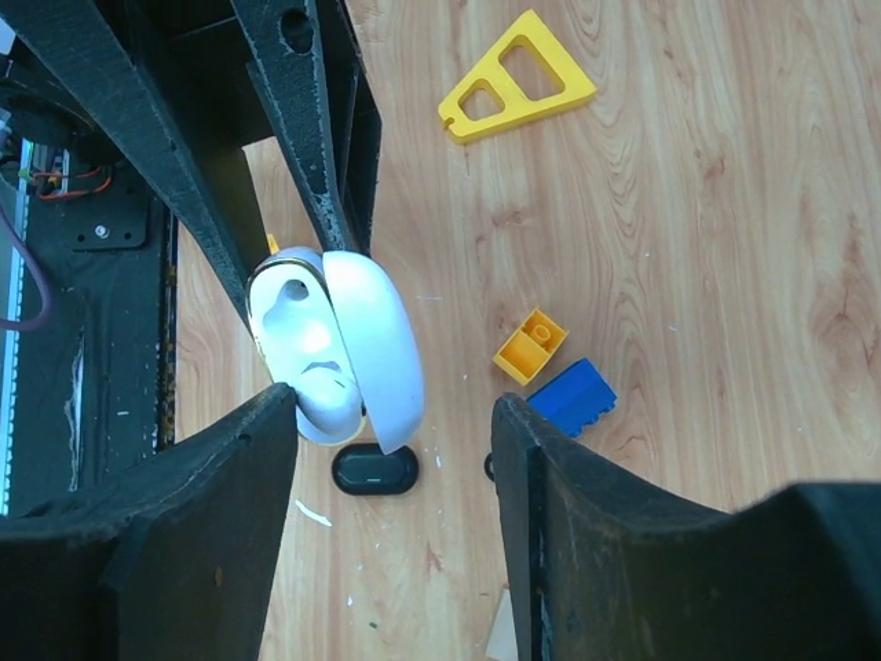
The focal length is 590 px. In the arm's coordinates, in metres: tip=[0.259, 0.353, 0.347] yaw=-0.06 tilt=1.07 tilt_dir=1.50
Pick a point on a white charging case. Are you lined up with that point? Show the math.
White charging case: at (326, 313)
Spot straight below the gripper: (393, 398)
Gap right in the image ~ -0.016 m
Gap up in the image ~ 0.021 m
Image right, in the arm's axes = (cos(yaw), sin(yaw)) = (cos(-0.06), sin(-0.06)) = (0.998, -0.060)
Image up, in the arm's axes = (-sin(yaw), cos(yaw)) = (0.060, 0.998)
Move = gap right * image right + gap up * image up = -0.016 * (0.998, -0.060) + 0.021 * (0.060, 0.998) = (-0.015, 0.022) m
Target = tip + move = (0.259, 0.353) + (-0.015, 0.022) = (0.244, 0.375) m
Distance to move = sqrt((-0.015)**2 + 0.022**2) = 0.027 m
Lined up (within 0.02 m)? 0.027 >= 0.02, so no
